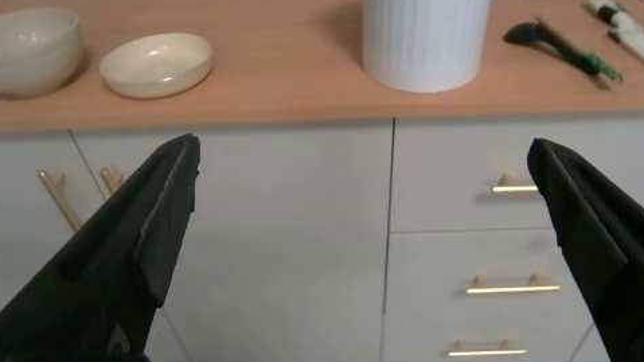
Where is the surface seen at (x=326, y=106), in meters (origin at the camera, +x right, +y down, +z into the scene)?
(0.005, -0.075, 0.441)

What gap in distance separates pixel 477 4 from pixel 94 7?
625mm

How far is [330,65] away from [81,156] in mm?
306

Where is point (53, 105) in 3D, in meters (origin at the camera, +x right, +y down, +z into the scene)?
(-0.287, -0.081, 0.472)

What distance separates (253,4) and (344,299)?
49.1 cm

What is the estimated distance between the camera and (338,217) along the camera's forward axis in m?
0.575

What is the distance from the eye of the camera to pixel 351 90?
0.461m

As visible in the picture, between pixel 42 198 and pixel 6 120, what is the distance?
5.34 inches

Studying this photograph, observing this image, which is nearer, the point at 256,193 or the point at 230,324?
the point at 256,193

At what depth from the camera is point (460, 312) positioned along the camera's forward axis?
73.4cm

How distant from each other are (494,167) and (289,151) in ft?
0.795

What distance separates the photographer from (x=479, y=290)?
0.663m

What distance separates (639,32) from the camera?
1.722ft

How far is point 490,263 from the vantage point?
0.643m

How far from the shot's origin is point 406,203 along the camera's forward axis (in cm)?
55.8

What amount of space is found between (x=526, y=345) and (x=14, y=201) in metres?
0.855

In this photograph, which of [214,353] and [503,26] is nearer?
[503,26]

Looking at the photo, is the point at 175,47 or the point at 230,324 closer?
the point at 175,47

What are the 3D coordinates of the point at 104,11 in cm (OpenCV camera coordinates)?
(-35.0, -27.3, 70.1)

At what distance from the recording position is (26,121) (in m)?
0.456

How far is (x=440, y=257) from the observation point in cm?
63.5
